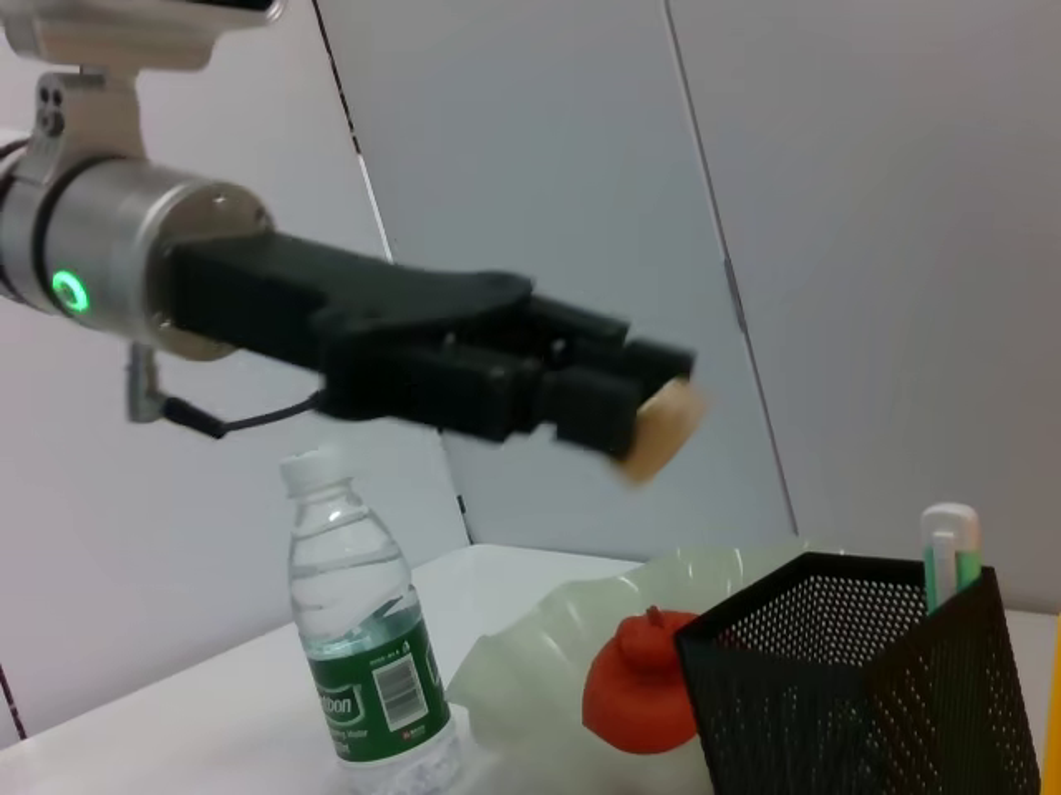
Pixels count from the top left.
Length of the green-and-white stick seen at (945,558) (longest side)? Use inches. approx. 1.1 inches
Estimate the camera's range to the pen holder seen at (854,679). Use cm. approx. 26.7 centimetres
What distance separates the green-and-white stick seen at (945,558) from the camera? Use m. approx. 0.302 metres
